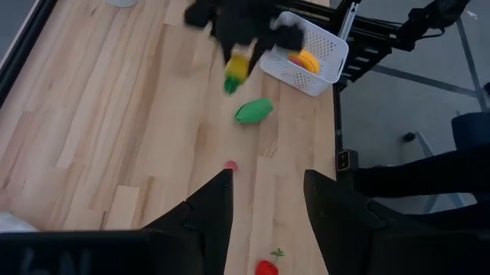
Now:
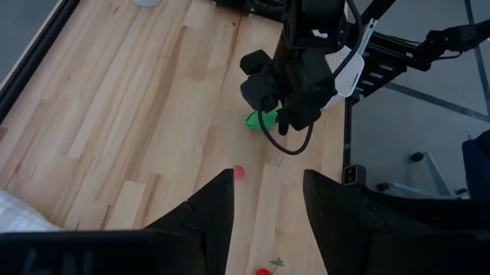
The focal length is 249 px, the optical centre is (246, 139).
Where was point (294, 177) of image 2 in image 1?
[288, 167]
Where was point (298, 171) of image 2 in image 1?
[292, 161]
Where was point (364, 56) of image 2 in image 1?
[348, 41]
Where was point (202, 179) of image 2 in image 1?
[196, 178]
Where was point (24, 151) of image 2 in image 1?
[10, 165]
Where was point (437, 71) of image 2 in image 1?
[421, 51]
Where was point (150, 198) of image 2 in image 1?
[145, 201]
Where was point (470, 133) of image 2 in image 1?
[458, 109]
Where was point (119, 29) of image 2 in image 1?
[97, 32]
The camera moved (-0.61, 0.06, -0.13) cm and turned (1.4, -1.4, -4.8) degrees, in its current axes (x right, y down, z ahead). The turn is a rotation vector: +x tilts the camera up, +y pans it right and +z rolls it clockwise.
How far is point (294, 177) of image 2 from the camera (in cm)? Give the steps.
In image 1: (288, 167)
Lens distortion: small
With the camera's turn undone = (288, 167) rotated by (-1.4, 1.4, 4.8) degrees = (292, 177)
Parallax in x = 292 − 294 = -2 px, too small to triangulate
Estimated depth ≈ 56.9 cm
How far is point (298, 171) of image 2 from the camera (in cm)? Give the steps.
In image 1: (292, 161)
Lens distortion: small
With the camera's turn undone = (292, 161) rotated by (-1.4, 1.4, 4.8) degrees = (296, 171)
Parallax in x = 296 − 298 = -2 px, too small to triangulate
Estimated depth ≈ 57.6 cm
